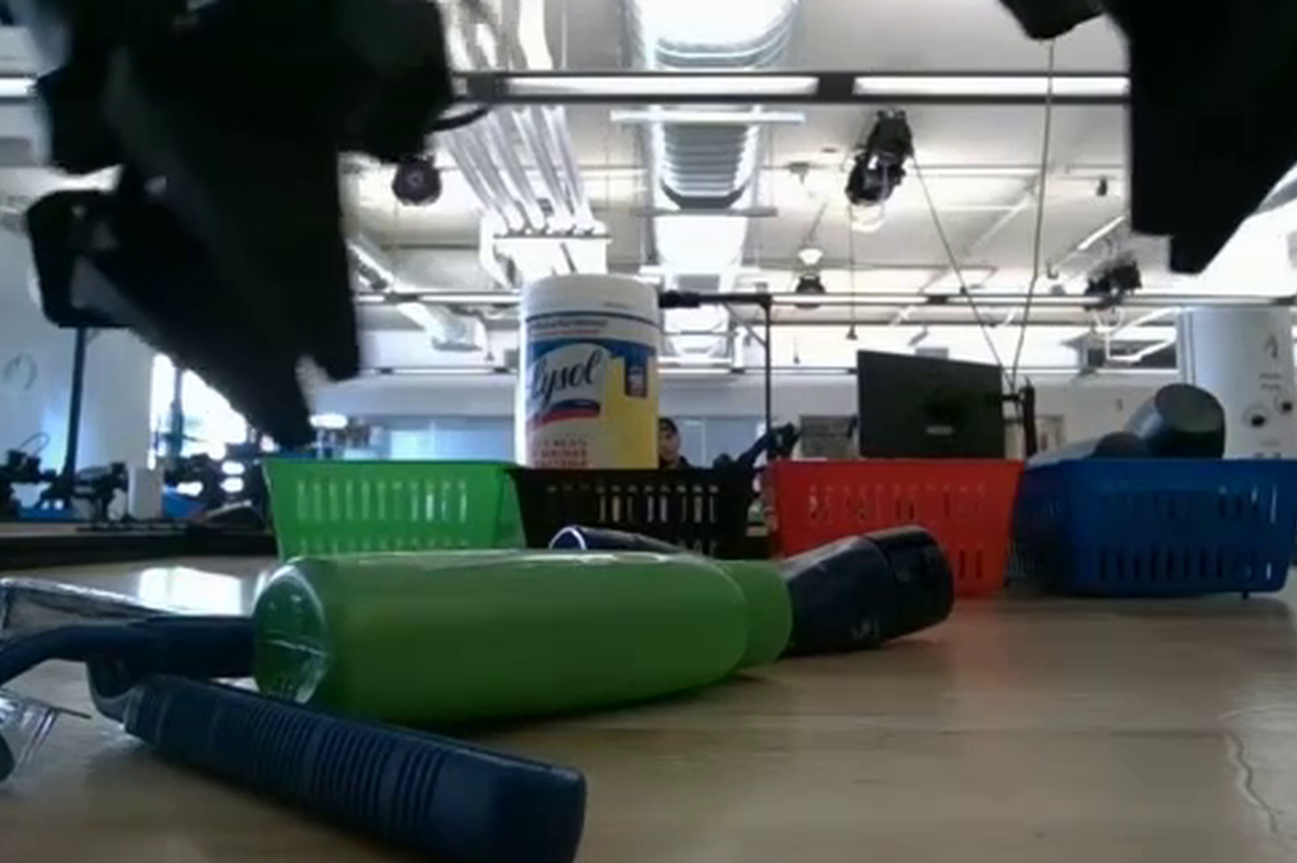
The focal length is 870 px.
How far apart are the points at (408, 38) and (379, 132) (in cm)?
3.9
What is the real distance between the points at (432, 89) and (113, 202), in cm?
9.7
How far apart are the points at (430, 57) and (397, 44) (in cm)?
1.0
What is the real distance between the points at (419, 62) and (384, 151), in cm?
4.0
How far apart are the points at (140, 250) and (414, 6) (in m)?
0.11
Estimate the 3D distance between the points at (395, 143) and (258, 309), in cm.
8.0
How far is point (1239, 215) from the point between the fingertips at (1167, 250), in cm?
3.5
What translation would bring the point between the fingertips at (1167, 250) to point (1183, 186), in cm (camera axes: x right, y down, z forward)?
-1.2, -1.3, -3.1
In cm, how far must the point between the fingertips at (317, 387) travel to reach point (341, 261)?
3.6
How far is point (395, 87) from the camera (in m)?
0.27
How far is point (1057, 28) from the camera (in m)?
0.34
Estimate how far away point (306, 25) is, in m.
0.20
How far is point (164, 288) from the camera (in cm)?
23.9
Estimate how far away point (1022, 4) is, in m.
0.32
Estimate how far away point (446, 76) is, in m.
0.28
